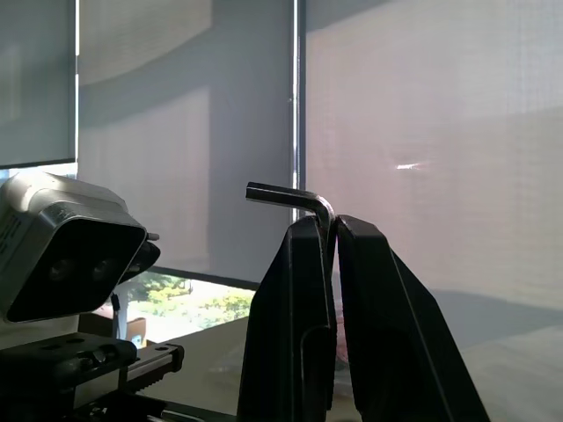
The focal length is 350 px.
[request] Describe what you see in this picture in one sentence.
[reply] Two black gripper fingers hold a bent metal rod that looks like a hex key, with a silver camera-like device to the left and large window shades behind.
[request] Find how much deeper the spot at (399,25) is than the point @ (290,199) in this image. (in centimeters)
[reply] 62.8 centimeters
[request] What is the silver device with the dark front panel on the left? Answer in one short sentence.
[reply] It looks like a camera or depth sensor.
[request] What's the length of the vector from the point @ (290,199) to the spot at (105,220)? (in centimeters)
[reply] 6.8 centimeters
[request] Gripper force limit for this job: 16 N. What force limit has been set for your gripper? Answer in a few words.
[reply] 16 N
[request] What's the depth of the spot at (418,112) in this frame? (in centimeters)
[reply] 72.0 centimeters
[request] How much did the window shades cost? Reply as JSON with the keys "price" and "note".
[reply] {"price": null, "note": "The price can't be told from the photo."}
